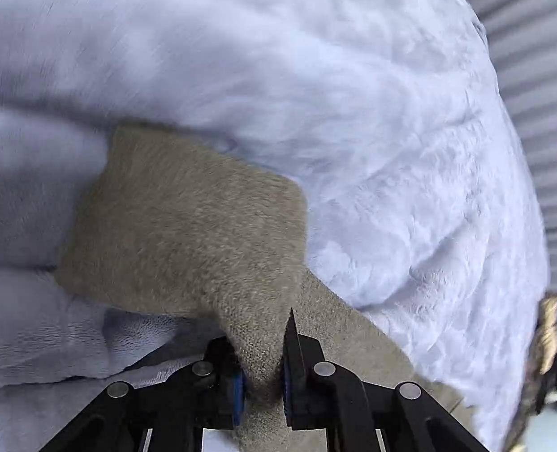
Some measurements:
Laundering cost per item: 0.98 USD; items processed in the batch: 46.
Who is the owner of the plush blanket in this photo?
The photo does not indicate who owns the plush blanket.
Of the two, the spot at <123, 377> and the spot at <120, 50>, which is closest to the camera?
the spot at <120, 50>
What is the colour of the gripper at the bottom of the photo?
The gripper is predominantly black.
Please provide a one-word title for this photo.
Grasp
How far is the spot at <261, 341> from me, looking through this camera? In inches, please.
3.4 in
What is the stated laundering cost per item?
0.98 USD per item
